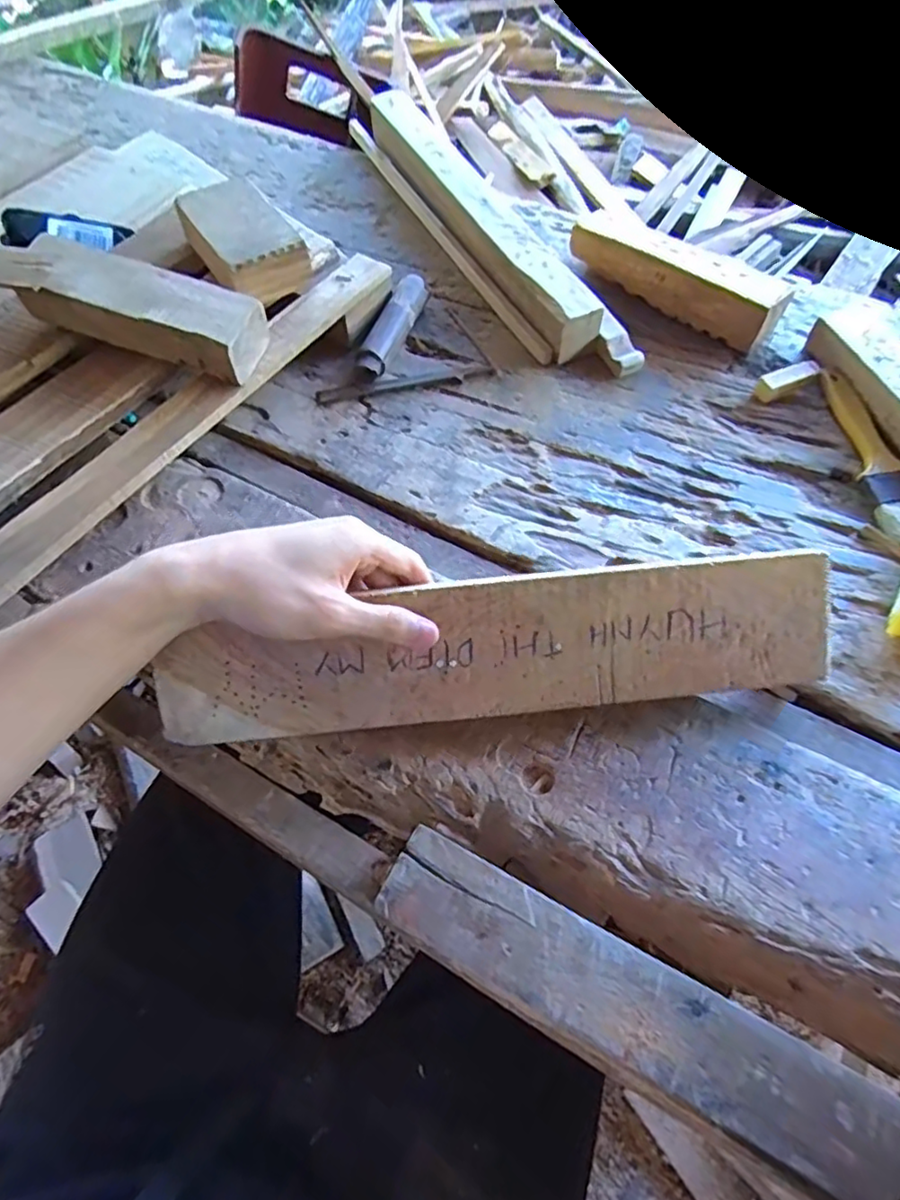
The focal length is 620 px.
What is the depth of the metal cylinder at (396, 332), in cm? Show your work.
Edges: (421, 277), (363, 376)
Actual span ≈ 10.6 cm
Span in the image = √((421 − 363)² + (376 − 277)²) = 115 px
Distance from the camera = focal length × actual span / span in the image = 620 × 10.6 / 115 = 57.1 cm
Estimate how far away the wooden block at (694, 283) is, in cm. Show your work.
Edges: (575, 222), (777, 323)
Actual span ≈ 21.0 cm
Span in the image = √((777 − 575)² + (323 − 222)²) = 226 px
Distance from the camera = focal length × actual span / span in the image = 620 × 21.0 / 226 = 57.6 cm
